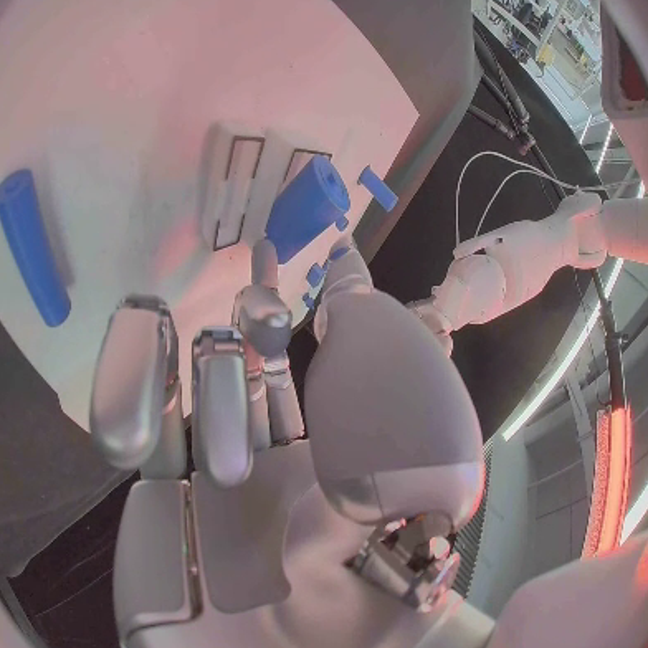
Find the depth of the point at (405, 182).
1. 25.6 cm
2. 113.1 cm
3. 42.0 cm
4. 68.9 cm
3.

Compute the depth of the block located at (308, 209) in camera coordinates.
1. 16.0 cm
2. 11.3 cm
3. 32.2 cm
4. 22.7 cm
2.

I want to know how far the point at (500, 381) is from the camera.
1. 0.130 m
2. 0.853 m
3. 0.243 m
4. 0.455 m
2.

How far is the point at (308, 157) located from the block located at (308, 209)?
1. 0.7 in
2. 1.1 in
2.

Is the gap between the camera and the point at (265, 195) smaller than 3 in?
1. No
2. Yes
1.

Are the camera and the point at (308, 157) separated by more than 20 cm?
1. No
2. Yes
1.

